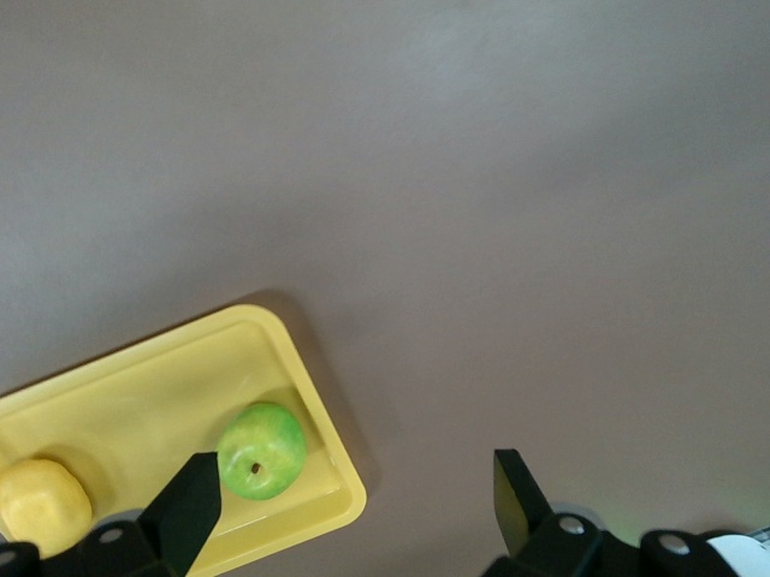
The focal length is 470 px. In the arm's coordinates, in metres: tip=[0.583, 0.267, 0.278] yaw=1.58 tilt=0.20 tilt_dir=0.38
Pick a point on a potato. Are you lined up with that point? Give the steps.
Potato: at (42, 504)
Where the gripper would land: (349, 264)
Error right in the picture: about -0.282 m
Error up in the picture: about -0.198 m
Picture right, in the arm's axes = (cos(yaw), sin(yaw)) = (cos(1.58), sin(1.58)) = (-0.009, 1.000)
Picture up, in the arm's axes = (-sin(yaw), cos(yaw)) = (-1.000, -0.009)
Move = error right * picture right + error up * picture up = -0.282 * (-0.009, 1.000) + (-0.198) * (-1.000, -0.009) = (0.201, -0.280) m
Target = tip + move = (0.583, 0.267) + (0.201, -0.280) = (0.784, -0.013) m
Distance to move = sqrt(0.201^2 + (-0.280)^2) = 0.345 m
Lined up (within 0.02 m)? 0.345 >= 0.02, so no
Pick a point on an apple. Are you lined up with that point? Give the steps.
Apple: at (262, 450)
Where the gripper would land: (349, 264)
Error right in the picture: about -0.081 m
Error up in the picture: about -0.145 m
Picture right, in the arm's axes = (cos(yaw), sin(yaw)) = (cos(1.58), sin(1.58)) = (-0.009, 1.000)
Picture up, in the arm's axes = (-sin(yaw), cos(yaw)) = (-1.000, -0.009)
Move = error right * picture right + error up * picture up = -0.081 * (-0.009, 1.000) + (-0.145) * (-1.000, -0.009) = (0.146, -0.080) m
Target = tip + move = (0.583, 0.267) + (0.146, -0.080) = (0.729, 0.187) m
Distance to move = sqrt(0.146^2 + (-0.080)^2) = 0.166 m
Lined up (within 0.02 m)? 0.166 >= 0.02, so no
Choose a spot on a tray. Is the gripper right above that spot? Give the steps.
Tray: at (144, 397)
Where the gripper would land: (349, 264)
Error right in the picture: about -0.201 m
Error up in the picture: about -0.123 m
Picture right, in the arm's axes = (cos(yaw), sin(yaw)) = (cos(1.58), sin(1.58)) = (-0.009, 1.000)
Picture up, in the arm's axes = (-sin(yaw), cos(yaw)) = (-1.000, -0.009)
Move = error right * picture right + error up * picture up = -0.201 * (-0.009, 1.000) + (-0.123) * (-1.000, -0.009) = (0.125, -0.200) m
Target = tip + move = (0.583, 0.267) + (0.125, -0.200) = (0.708, 0.067) m
Distance to move = sqrt(0.125^2 + (-0.200)^2) = 0.236 m
Lined up (within 0.02 m)? 0.236 >= 0.02, so no
